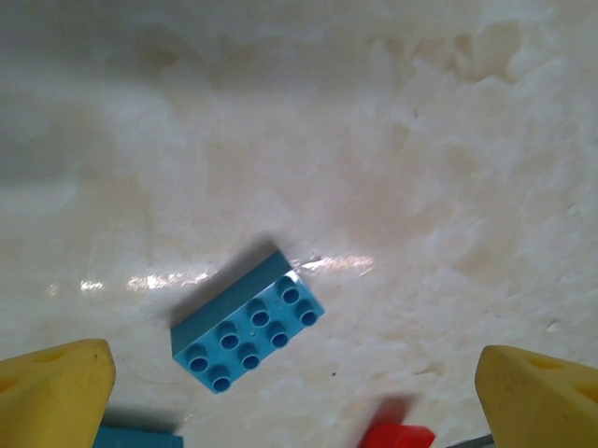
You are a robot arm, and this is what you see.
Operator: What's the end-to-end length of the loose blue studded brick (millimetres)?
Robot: ~61 mm
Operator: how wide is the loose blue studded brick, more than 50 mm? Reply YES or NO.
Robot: NO
